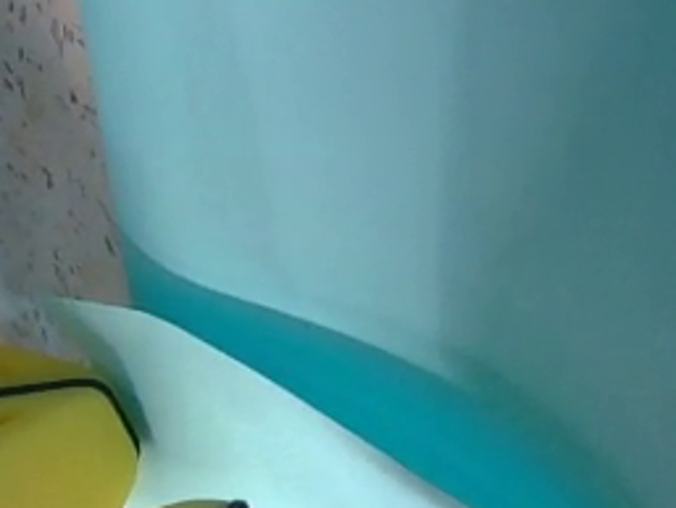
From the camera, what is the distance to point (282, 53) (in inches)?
4.33

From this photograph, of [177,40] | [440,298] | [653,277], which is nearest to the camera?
[653,277]

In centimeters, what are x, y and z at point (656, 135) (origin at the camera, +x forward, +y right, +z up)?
(8.0, 2.5, 0.9)

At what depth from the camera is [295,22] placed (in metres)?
0.107

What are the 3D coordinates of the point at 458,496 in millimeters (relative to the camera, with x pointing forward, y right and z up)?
(112, 13, -26)

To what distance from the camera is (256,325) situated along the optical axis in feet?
0.432

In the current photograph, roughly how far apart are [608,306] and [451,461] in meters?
0.031

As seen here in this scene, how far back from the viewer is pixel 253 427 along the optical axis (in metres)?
0.136

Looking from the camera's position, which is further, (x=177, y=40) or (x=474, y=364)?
(x=177, y=40)

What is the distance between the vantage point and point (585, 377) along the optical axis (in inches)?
3.66

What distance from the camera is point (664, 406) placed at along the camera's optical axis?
0.087 metres

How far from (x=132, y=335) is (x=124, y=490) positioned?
21mm

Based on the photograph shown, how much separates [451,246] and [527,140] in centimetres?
1.6

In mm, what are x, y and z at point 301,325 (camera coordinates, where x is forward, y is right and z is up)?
(125, -4, -8)

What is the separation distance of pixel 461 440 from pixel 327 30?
45 mm

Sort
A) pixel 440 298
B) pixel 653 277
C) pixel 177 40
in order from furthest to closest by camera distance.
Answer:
1. pixel 177 40
2. pixel 440 298
3. pixel 653 277

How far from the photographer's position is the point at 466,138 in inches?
3.72

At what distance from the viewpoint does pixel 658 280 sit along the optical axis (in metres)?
0.084

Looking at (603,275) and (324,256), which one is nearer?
(603,275)

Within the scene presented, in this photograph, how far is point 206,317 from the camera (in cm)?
13.9

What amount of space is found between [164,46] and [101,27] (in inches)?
0.62

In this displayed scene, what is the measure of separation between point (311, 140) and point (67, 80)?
56 millimetres

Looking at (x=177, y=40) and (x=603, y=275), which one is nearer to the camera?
(x=603, y=275)
